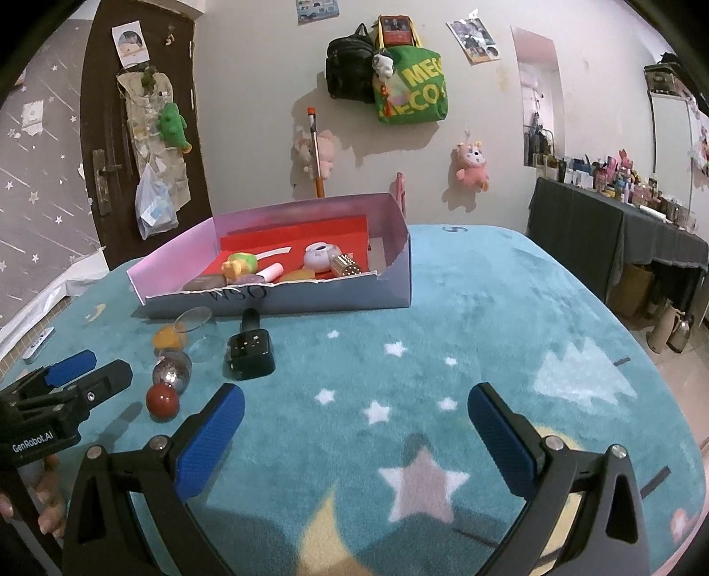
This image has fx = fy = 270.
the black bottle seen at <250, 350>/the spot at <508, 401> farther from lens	the black bottle seen at <250, 350>
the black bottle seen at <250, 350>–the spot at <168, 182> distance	122 cm
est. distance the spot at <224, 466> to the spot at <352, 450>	7 cm
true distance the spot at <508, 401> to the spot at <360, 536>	12 cm
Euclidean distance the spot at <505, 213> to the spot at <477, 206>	18 cm
